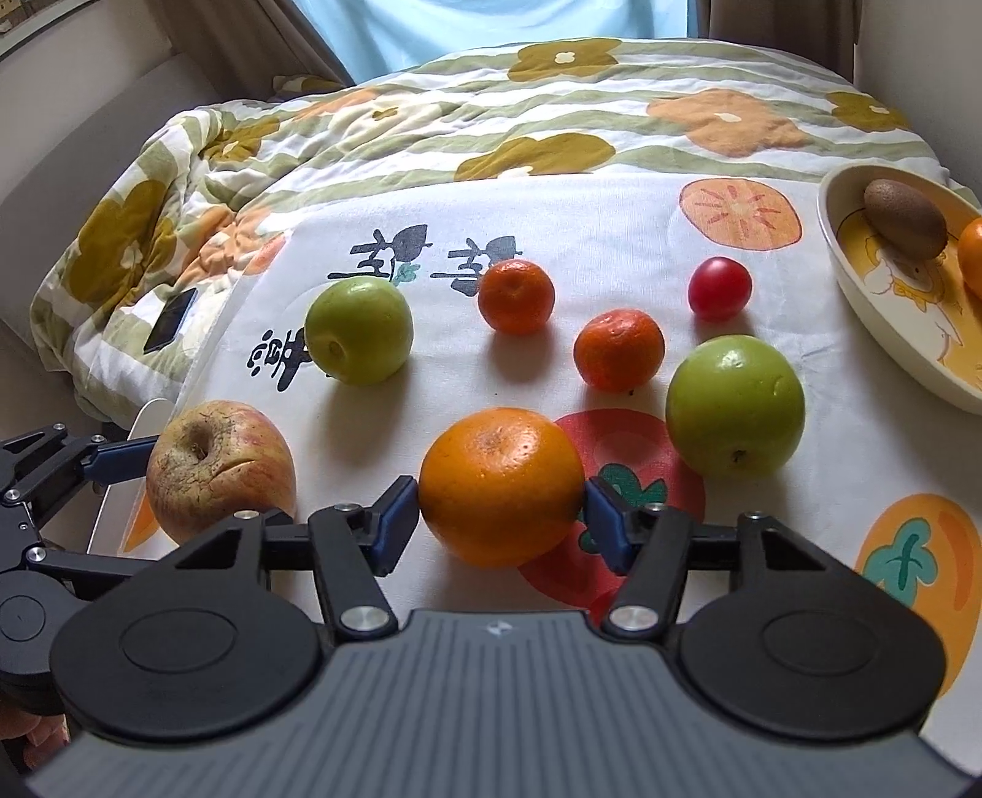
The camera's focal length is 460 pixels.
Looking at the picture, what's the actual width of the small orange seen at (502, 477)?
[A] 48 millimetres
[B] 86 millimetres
A

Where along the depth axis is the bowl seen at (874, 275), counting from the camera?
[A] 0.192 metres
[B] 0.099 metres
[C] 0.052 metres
A

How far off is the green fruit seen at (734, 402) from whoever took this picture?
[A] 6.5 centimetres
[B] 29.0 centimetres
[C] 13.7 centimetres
C

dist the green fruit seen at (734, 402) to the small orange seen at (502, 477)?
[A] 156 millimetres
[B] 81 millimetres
B

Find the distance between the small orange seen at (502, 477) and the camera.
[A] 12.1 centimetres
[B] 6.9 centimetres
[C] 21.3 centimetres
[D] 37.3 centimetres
A

